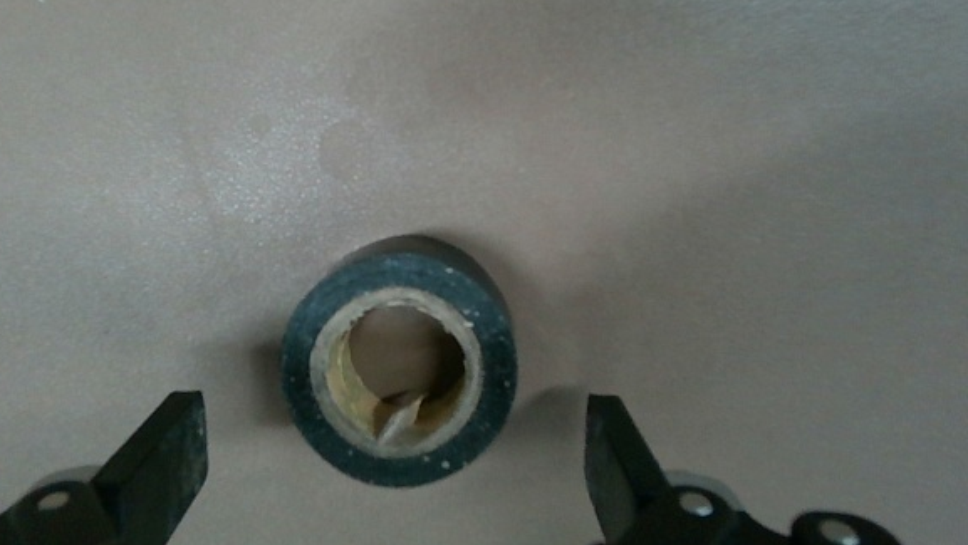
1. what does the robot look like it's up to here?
probably lining up to grab the roll
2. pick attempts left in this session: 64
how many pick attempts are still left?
64 pick attempts
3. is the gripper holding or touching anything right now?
no, its jaws are open and not touching anything.
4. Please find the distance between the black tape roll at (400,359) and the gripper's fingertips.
Measured from the fingertips, the black tape roll at (400,359) is 2.4 centimeters away.
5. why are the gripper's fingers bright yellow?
they're not, they're black
